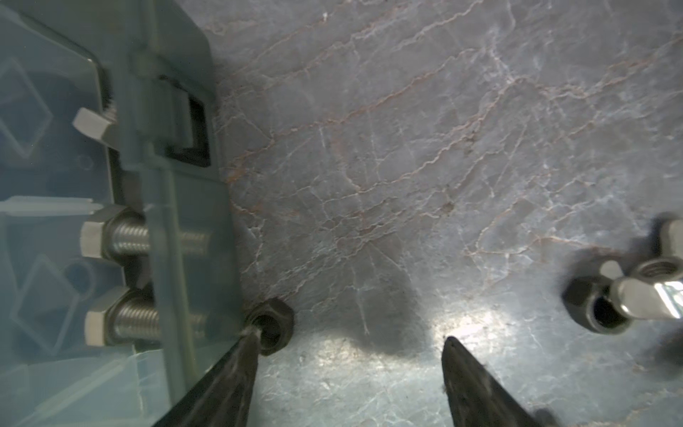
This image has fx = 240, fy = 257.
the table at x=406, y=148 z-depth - 0.118 m
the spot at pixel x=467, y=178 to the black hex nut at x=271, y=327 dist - 0.118 m
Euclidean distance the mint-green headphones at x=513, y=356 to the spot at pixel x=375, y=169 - Mint-green headphones not found
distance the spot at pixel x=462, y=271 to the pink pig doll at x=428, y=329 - Can't see any pink pig doll
